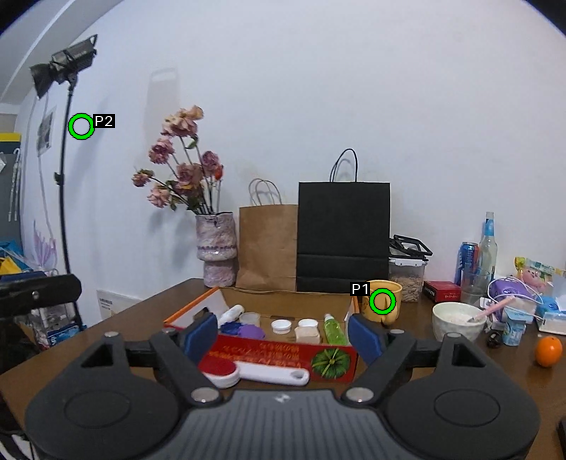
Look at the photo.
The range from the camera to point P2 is 1085 millimeters.
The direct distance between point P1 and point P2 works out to 1762 millimeters.
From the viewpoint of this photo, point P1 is 557 millimeters away.
